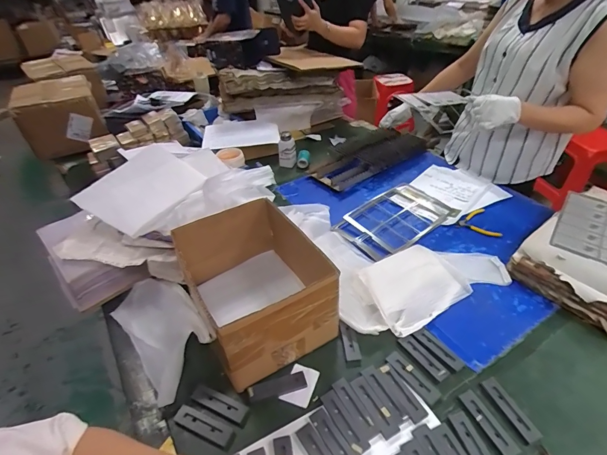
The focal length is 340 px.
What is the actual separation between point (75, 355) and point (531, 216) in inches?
73.81

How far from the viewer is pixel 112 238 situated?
0.836 m

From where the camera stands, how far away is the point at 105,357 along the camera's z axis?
4.939 ft

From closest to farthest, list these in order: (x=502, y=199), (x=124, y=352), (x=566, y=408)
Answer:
(x=566, y=408)
(x=124, y=352)
(x=502, y=199)

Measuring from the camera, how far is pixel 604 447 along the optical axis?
544mm

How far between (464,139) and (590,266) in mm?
599

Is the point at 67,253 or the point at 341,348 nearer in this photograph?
the point at 341,348

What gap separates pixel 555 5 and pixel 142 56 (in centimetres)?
199.8

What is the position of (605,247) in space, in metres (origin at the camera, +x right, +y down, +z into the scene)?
(0.698, 0.046, 0.790)

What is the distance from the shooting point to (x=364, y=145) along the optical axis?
125.0 centimetres

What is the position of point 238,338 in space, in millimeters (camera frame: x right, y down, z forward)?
(-105, 179, 550)

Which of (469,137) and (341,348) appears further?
(469,137)

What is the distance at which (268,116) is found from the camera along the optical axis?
1488 mm

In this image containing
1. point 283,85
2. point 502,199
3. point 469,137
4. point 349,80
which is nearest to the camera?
point 502,199

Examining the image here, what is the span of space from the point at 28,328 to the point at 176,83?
1.425m

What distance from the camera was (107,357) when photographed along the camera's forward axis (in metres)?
1.504

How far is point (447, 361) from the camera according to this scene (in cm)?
66.0

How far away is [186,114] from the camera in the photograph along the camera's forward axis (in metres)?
1.495

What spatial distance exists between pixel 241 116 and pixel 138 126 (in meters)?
0.409

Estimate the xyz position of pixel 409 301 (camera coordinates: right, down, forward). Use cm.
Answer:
(23.4, 16.3, 75.6)

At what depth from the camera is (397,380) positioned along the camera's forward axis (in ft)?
2.118

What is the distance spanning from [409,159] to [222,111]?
0.830 metres
